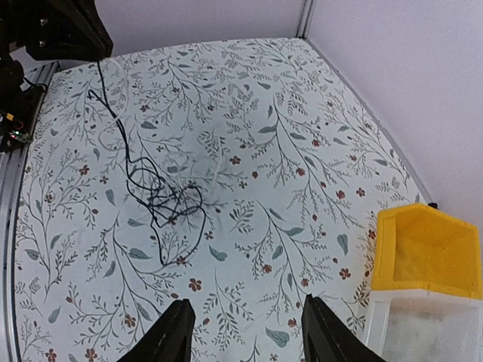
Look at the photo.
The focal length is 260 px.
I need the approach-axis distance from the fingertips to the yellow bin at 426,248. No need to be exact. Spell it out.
Eight inches.
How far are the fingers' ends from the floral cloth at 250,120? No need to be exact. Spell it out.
Sixteen inches.
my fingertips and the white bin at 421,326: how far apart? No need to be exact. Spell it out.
Fourteen inches.
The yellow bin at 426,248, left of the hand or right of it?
Right.
